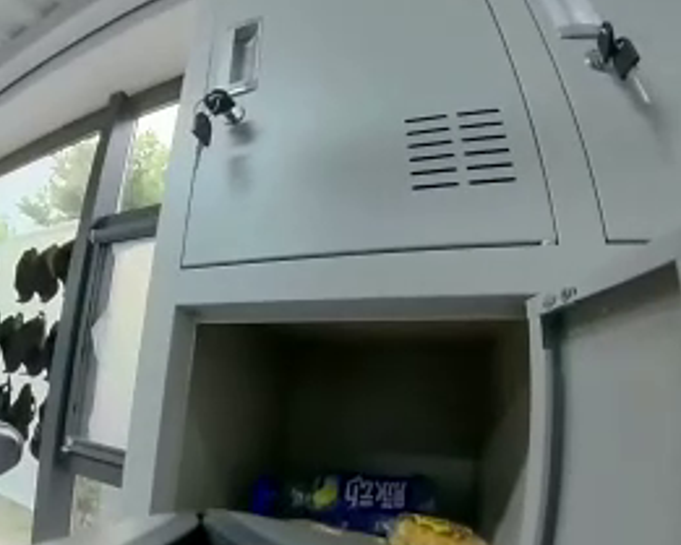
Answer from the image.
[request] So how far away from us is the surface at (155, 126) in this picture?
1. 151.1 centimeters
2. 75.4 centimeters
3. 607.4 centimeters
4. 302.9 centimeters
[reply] 1.
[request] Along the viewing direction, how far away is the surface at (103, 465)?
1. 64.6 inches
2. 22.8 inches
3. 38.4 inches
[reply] 3.
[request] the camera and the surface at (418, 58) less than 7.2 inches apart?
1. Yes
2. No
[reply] 2.
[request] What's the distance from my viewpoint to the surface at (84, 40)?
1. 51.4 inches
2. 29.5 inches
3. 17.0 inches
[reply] 1.
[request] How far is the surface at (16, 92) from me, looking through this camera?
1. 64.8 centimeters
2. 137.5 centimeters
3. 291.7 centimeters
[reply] 2.
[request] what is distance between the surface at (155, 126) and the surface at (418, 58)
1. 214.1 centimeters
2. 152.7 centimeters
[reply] 2.
